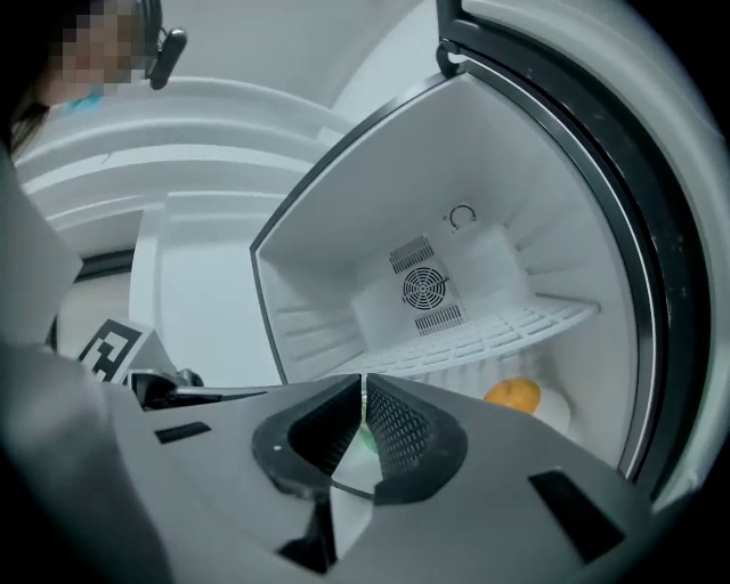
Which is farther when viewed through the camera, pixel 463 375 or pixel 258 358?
pixel 258 358

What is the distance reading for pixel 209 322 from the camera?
0.510 m

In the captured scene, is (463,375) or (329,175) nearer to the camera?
(329,175)

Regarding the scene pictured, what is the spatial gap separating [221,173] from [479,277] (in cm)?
116.1

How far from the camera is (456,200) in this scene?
276 mm

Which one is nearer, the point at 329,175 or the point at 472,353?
the point at 472,353

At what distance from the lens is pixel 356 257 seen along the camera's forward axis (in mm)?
398

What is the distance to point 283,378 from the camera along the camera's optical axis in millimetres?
232

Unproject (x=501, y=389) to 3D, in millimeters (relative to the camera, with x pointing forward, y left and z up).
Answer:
(184, -189, -137)

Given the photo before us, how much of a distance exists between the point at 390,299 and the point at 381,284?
38 mm

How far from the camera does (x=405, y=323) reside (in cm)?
34.6

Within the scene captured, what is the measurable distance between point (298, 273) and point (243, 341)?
1.605 feet

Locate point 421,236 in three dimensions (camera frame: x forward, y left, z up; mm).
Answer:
(322, -110, 107)

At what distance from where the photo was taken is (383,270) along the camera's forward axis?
14.46 inches

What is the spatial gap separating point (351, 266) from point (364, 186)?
0.726 ft

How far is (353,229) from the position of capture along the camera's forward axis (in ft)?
0.972

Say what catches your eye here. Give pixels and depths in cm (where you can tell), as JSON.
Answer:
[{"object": "orange", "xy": [513, 394], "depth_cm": 16.6}, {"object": "shelf", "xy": [503, 331]}]

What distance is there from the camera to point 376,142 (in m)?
0.148
